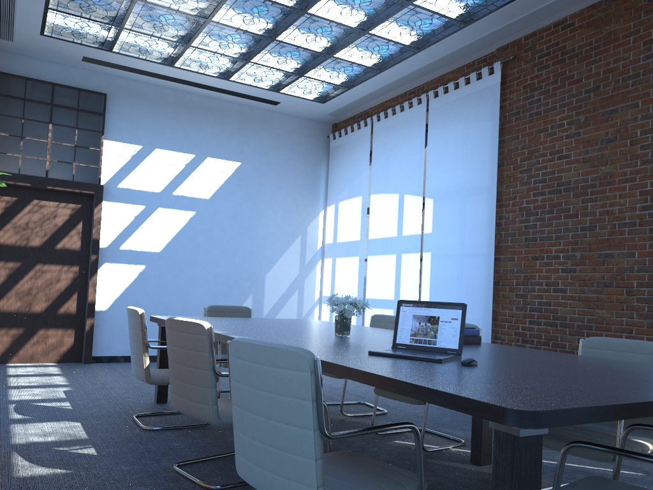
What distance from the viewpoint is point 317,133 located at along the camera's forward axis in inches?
375

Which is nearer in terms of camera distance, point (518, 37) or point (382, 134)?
point (518, 37)

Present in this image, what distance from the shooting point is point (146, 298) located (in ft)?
26.5

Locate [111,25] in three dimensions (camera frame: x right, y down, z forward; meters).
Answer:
(-2.43, -2.74, 6.40)

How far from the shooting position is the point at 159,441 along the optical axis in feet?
13.1

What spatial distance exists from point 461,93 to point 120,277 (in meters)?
5.15

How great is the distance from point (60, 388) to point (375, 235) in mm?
4518

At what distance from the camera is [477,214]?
6.44 m

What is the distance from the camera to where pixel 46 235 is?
7.51m

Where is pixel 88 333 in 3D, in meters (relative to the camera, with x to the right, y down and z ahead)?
(-3.21, 0.89, 7.62)

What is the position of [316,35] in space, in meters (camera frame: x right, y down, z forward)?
(-0.11, -2.63, 6.40)

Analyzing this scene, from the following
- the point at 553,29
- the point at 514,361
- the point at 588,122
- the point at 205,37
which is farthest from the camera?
the point at 205,37

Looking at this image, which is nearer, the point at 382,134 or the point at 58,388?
the point at 58,388

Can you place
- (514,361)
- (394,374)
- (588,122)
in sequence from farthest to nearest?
(588,122), (514,361), (394,374)

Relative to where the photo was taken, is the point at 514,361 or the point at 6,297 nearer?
the point at 514,361

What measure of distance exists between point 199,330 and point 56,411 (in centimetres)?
248

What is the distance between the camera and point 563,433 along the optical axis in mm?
3101

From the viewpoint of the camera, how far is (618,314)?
4.98 meters

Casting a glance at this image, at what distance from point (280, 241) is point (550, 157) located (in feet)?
15.1

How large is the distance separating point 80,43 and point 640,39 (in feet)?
20.2

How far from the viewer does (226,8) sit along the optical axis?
19.3 ft

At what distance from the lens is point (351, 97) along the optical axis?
8.33 meters

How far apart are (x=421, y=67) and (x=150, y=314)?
4996 millimetres
